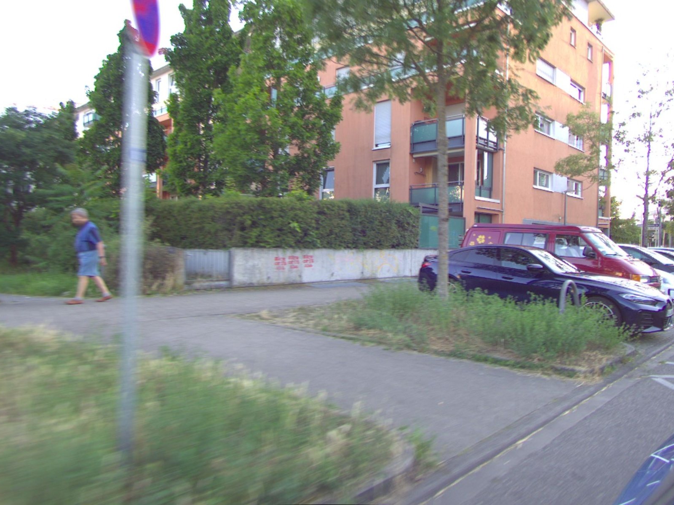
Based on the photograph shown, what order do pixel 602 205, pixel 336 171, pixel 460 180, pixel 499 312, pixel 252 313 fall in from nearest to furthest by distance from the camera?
pixel 499 312
pixel 252 313
pixel 460 180
pixel 336 171
pixel 602 205

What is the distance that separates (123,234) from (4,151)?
4.48 meters

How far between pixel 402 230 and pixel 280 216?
537cm

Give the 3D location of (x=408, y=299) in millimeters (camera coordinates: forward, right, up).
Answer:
(6971, 1178, -754)

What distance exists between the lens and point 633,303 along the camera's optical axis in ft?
22.3

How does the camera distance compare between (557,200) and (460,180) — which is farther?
(557,200)

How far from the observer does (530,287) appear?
26.0 ft

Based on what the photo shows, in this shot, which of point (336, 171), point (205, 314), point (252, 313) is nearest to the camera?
point (205, 314)

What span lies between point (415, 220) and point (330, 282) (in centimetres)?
457

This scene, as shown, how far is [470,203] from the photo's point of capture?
58.3 feet

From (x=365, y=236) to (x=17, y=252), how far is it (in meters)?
10.9

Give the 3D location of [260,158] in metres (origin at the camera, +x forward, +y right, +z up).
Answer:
(13.71, -2.51, 2.99)

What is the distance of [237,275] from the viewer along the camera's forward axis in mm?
10619

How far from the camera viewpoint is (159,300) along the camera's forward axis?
8.18 m

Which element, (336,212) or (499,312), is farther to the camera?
(336,212)

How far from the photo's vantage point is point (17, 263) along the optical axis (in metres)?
14.1

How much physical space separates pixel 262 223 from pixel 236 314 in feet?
14.3

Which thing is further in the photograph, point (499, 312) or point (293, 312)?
point (293, 312)

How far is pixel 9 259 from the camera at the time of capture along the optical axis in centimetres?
1265

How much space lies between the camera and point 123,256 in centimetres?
925

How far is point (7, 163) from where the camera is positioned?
11.2 m

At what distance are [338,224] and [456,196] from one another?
7818mm

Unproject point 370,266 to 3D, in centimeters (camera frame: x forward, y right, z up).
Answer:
(1378, 108, -44)
